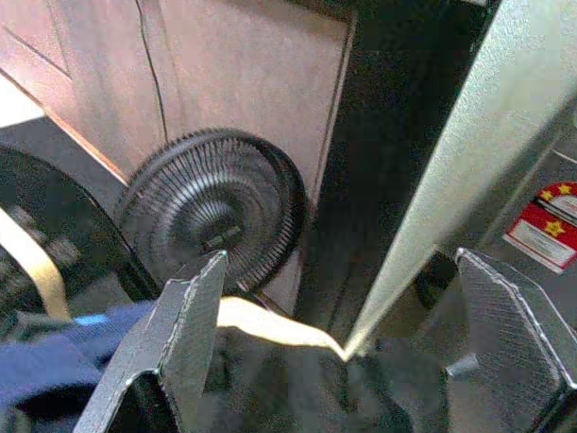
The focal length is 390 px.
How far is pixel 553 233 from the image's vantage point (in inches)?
17.25

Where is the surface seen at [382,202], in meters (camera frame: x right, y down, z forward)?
(0.125, -0.018, 0.497)

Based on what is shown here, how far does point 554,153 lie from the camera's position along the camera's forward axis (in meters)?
0.43

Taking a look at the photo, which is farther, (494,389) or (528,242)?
(528,242)

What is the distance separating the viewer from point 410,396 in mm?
194

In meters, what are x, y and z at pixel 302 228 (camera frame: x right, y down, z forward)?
(0.027, 0.020, 0.668)

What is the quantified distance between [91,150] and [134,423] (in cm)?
125.3

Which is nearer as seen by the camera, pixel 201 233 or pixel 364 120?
pixel 364 120

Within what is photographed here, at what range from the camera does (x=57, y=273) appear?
283 mm

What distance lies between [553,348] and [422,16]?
14.06 inches

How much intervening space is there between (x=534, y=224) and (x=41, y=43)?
1.24 m

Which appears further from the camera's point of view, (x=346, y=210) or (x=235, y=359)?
(x=346, y=210)

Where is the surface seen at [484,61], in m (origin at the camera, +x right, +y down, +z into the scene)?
(0.193, -0.151, 0.369)

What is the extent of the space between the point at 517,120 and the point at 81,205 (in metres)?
0.68

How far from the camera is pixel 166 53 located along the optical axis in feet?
2.39

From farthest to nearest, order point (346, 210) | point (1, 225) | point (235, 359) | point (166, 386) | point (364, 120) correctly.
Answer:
1. point (346, 210)
2. point (364, 120)
3. point (1, 225)
4. point (235, 359)
5. point (166, 386)

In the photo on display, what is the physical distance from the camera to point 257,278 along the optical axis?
67.7 centimetres

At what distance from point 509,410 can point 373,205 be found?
0.44 meters

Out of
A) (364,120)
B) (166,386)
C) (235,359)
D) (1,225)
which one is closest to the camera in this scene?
(166,386)

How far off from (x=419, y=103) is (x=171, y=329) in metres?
0.39

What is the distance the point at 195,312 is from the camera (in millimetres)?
87

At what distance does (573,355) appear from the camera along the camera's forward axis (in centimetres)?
6.9

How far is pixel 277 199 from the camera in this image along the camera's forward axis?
628 mm
